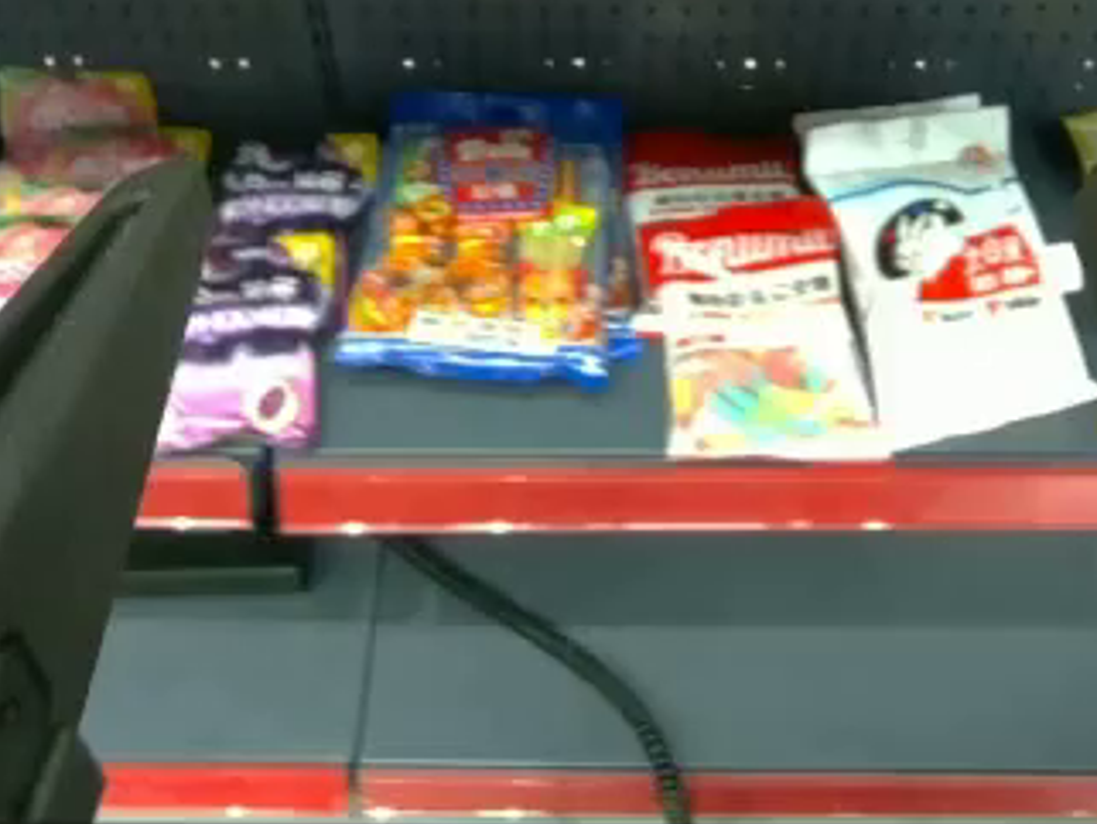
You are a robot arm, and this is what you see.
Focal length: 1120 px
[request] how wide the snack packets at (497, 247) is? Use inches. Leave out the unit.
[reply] 6.3
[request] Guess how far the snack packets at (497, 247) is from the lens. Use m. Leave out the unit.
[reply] 0.698
